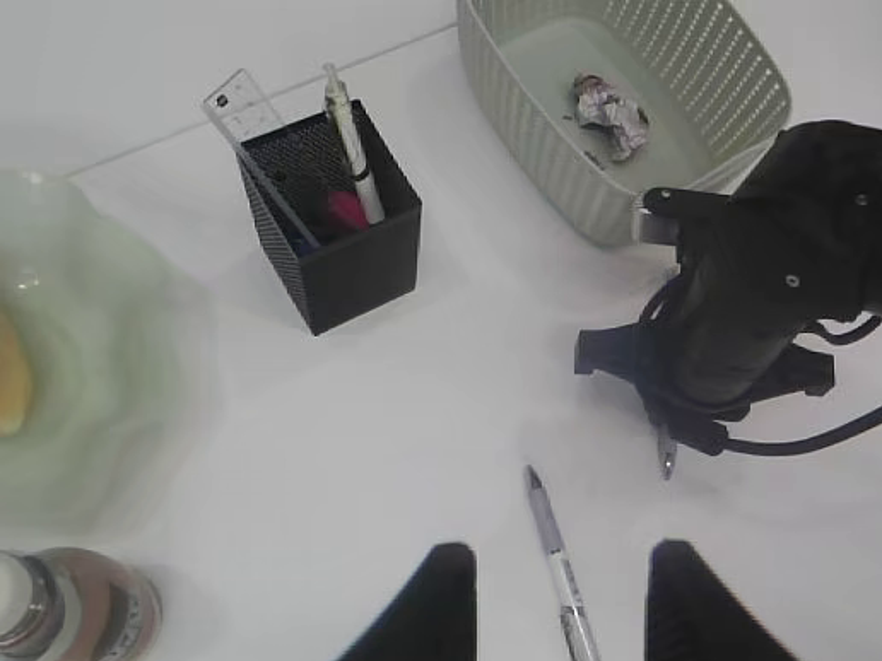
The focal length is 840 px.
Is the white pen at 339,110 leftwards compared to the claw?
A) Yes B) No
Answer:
A
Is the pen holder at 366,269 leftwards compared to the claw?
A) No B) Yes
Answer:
B
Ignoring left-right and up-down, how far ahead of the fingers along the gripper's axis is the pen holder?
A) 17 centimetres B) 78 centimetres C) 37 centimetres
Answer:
C
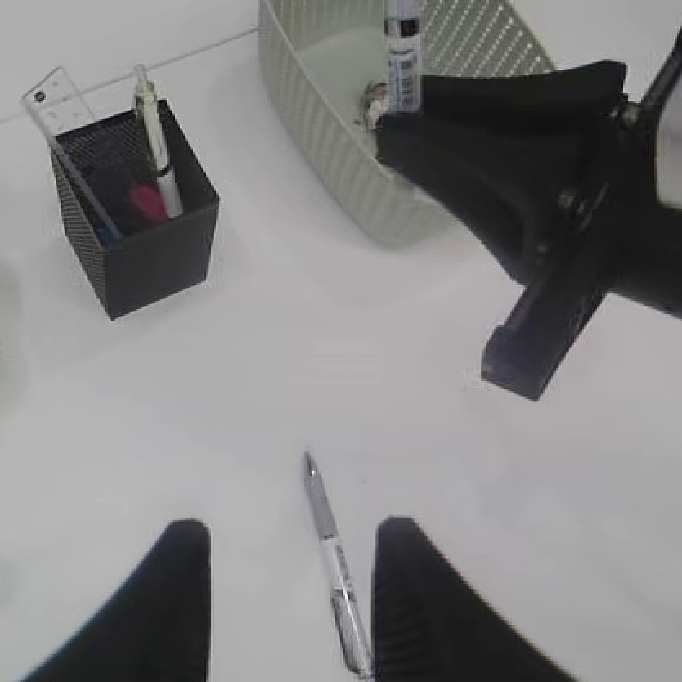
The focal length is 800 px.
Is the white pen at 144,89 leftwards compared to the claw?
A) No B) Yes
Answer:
B
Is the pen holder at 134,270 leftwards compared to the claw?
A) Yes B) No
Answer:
A
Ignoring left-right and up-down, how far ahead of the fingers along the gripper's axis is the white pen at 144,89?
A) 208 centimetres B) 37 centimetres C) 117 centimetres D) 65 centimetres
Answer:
B
